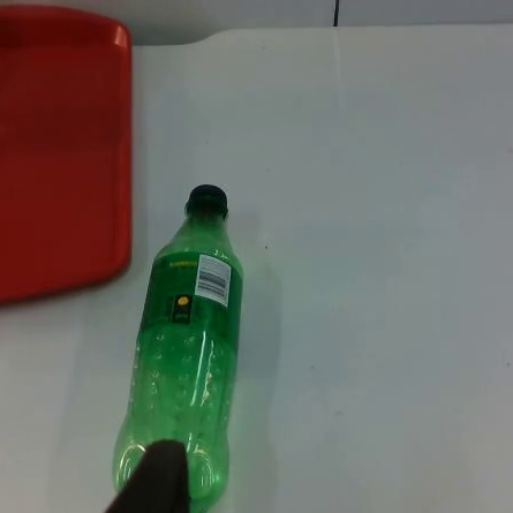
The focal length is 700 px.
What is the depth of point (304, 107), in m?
0.637
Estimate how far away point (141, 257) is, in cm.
52.8
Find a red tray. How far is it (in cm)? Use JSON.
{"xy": [9, 211], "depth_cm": 56.1}
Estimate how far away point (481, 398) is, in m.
0.442
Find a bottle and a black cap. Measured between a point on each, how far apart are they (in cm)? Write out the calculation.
Bottle: pixel (189, 330), depth ≈ 41.0 cm
Black cap: pixel (208, 200), depth ≈ 50.6 cm
Gap across the image ≈ 9.0 cm
Depth gap = 50.6 − 41.0 = 9.6 cm
Straight-line distance = √(gap across the image² + depth gap²) = √(9.0² + 9.6²) = 13.2 cm
